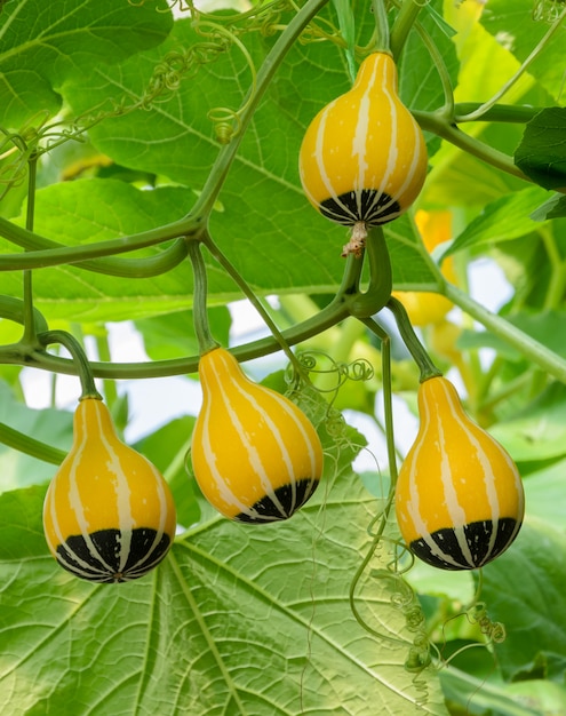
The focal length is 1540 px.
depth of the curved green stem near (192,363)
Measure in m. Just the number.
0.924

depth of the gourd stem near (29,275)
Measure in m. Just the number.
0.932

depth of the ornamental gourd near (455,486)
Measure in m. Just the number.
0.814

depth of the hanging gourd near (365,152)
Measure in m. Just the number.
0.769

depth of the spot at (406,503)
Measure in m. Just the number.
0.829

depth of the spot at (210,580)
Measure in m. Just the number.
1.302

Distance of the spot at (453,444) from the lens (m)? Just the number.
0.835

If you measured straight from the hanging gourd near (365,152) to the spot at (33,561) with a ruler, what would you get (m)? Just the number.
0.614

